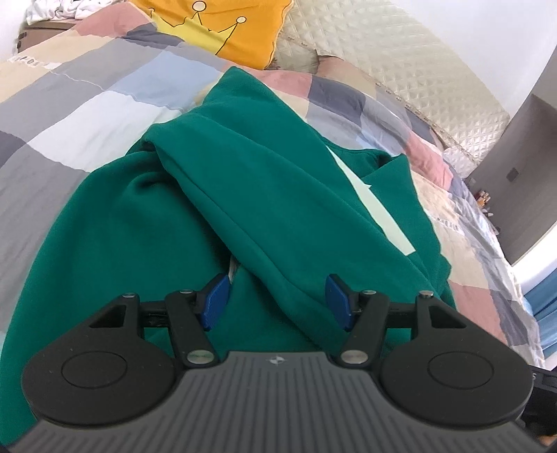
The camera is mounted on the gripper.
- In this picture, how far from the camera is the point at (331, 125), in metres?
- About 0.602 metres from the camera.
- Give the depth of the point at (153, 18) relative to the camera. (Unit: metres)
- It's 0.578 metres away.
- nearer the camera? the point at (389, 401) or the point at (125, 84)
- The point at (389, 401) is closer.
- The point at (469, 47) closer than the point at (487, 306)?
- No.
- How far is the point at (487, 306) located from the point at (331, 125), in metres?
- Estimated: 0.592 metres.
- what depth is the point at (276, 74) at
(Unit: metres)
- Approximately 0.650 metres.
